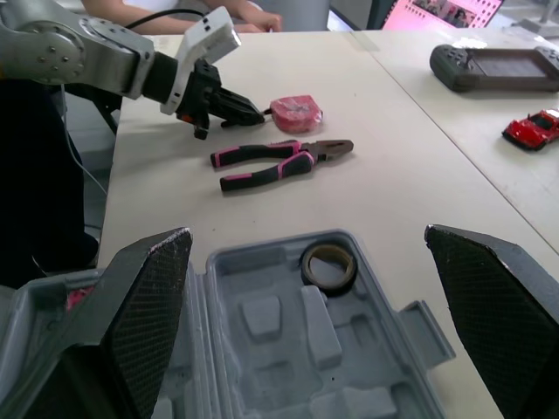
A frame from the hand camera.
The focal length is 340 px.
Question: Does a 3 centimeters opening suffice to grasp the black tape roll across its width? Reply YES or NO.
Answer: NO

